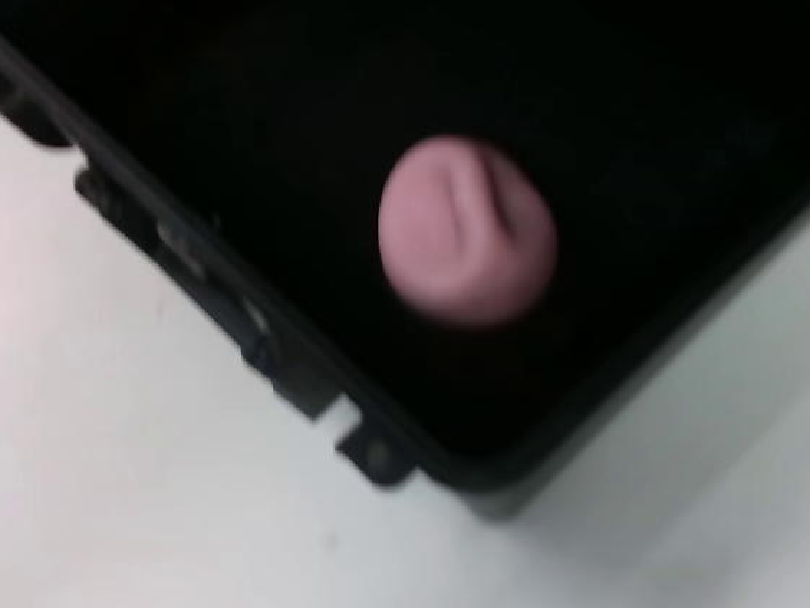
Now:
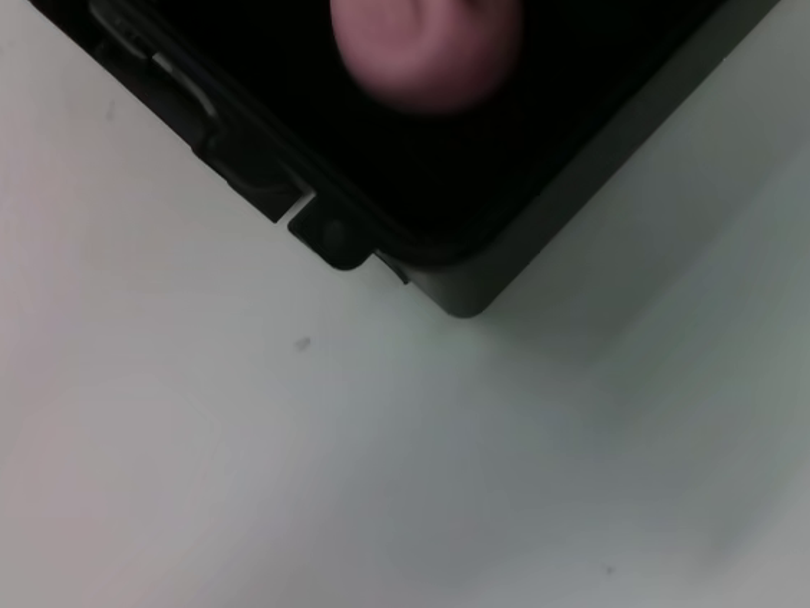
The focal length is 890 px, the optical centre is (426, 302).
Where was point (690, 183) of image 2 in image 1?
[715, 397]
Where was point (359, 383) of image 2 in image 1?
[390, 587]
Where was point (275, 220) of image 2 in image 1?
[312, 422]
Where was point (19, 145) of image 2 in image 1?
[77, 339]
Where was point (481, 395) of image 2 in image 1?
[512, 605]
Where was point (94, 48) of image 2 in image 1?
[157, 255]
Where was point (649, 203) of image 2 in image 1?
[676, 415]
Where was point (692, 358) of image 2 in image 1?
[723, 574]
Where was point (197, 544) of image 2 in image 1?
out of view
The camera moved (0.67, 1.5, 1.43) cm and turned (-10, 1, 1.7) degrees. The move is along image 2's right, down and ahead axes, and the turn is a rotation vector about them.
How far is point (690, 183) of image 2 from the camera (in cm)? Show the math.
In image 1: (715, 397)
Lens distortion: small
With the camera's turn undone = (715, 397) rotated by (10, -1, -1.7) degrees = (698, 233)
Parallax in y = 233 − 183 = 50 px
Pixels from centre = 233 − 302 = -69 px
Depth = (focal length × move down − pixels from centre × move ahead) / parallax = (890 × 1.5 − (-69) × 1.43) / 50 = (1335 − (-98.67)) / 50 = 1433.67 / 50 = 28.7 cm
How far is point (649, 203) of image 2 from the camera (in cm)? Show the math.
In image 1: (676, 415)
Lens distortion: small
With the camera's turn undone = (676, 415) rotated by (10, -1, -1.7) degrees = (659, 252)
Parallax in y = 252 − 203 = 49 px
Pixels from centre = 252 − 302 = -50 px
Depth = (focal length × move down − pixels from centre × move ahead) / parallax = (890 × 1.5 − (-50) × 1.43) / 49 = (1335 − (-71.5)) / 49 = 1406.5 / 49 = 28.7 cm
